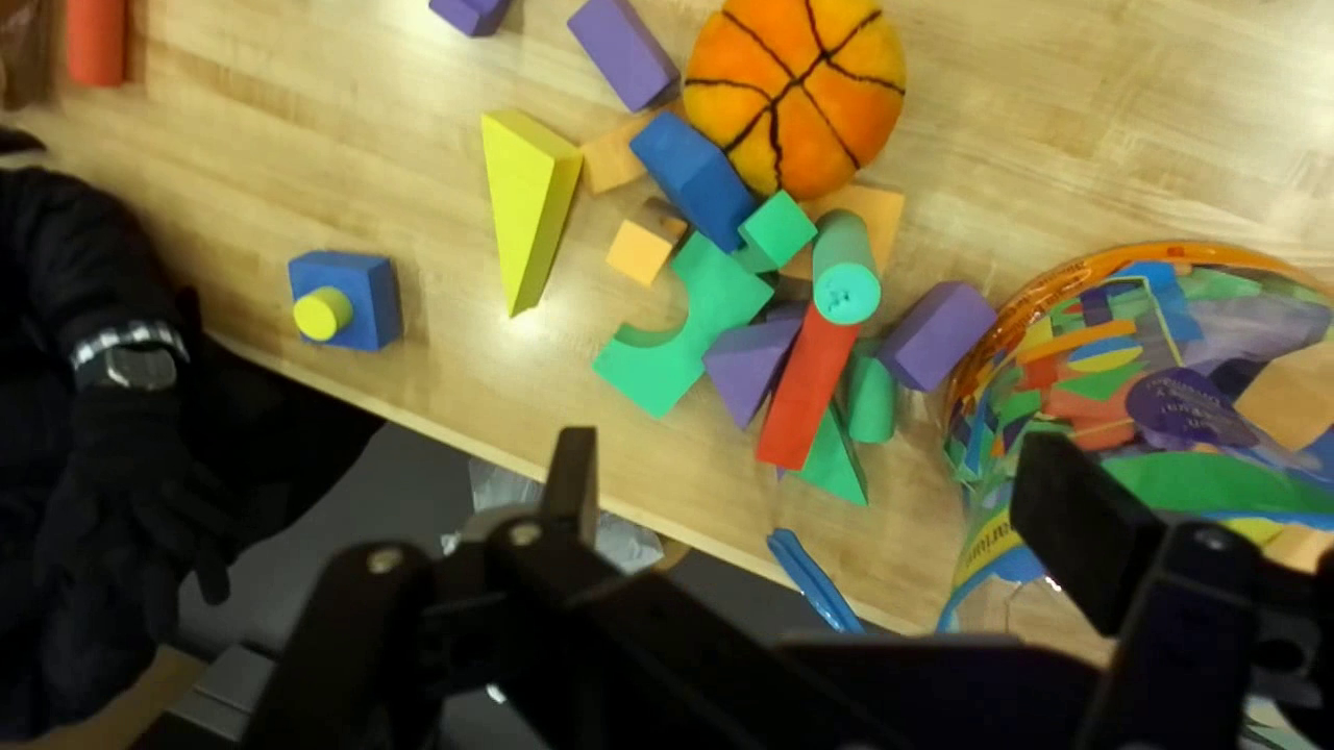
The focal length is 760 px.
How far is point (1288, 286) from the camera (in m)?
0.475
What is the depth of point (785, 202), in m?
0.485
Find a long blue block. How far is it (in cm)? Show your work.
Location: (688, 165)
Opposite edges: (649, 124), (739, 224)
Apparent size = sqrt((739 - 649)**2 + (224 - 124)**2) = 135 px
Actual size ~ 8.7 cm
Depth = focal length * actual size / apparent size = 760 * 8.7 / 135 = 49.0 cm
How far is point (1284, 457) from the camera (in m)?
0.345
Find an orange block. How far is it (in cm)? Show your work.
Location: (826, 340)
Opposite edges: (780, 380), (830, 399)
Apparent size = sqrt((830 - 780)**2 + (399 - 380)**2) = 53 px
Actual size ~ 3.8 cm
Depth = focal length * actual size / apparent size = 760 * 3.8 / 53 = 54.5 cm
